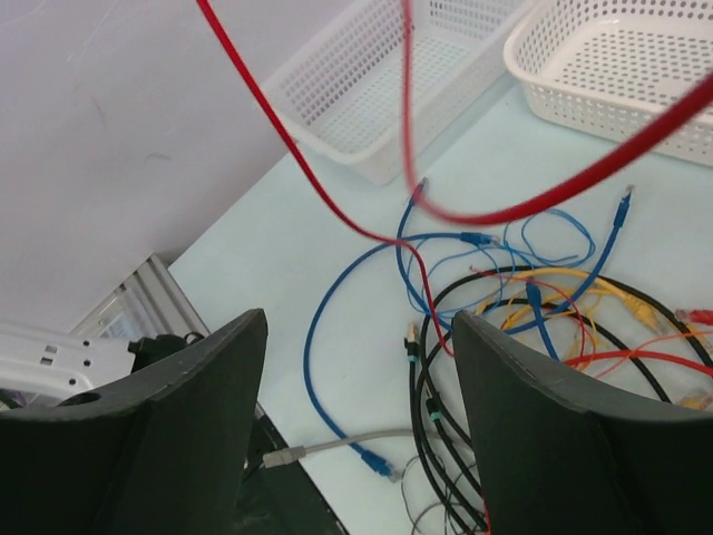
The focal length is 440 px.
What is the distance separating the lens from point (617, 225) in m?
0.428

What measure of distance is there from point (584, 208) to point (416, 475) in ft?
1.092

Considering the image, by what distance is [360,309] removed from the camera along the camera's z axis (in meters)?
0.521

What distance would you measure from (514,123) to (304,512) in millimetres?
525

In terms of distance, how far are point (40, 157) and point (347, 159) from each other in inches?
15.46

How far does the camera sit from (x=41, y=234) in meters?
0.594

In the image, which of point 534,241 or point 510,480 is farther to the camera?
point 534,241

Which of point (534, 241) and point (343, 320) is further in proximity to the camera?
point (343, 320)

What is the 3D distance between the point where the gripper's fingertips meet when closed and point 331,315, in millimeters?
386

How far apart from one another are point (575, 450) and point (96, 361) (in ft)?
1.376

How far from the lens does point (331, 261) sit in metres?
0.571

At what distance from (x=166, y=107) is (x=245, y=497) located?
51.5 cm

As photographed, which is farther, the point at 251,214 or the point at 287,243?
the point at 251,214

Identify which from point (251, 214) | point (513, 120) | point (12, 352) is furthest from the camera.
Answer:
point (251, 214)

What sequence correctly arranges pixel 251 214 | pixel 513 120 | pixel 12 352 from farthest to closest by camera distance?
pixel 251 214 → pixel 513 120 → pixel 12 352

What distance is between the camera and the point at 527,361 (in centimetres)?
9.6

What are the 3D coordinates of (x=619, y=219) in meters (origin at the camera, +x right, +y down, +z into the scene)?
(0.256, -0.051, 0.428)

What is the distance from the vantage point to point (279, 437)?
1.581 ft

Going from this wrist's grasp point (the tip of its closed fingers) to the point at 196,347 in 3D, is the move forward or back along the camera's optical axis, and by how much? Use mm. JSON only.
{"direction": "back", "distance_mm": 42}

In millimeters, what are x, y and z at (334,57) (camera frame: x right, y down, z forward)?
(-41, -331, 674)

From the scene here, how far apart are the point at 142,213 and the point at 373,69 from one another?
43.6cm

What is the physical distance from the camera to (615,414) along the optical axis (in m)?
0.063

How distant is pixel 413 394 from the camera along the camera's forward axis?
0.440 meters

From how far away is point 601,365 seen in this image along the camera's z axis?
39.6 cm

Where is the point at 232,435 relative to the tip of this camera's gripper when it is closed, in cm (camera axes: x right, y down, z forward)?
(-3.3, 2.7, -3.5)

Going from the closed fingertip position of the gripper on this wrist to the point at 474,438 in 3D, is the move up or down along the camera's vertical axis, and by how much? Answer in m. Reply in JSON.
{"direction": "down", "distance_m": 0.033}

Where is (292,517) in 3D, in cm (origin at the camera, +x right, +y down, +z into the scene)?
(-6.9, 24.7, 43.2)
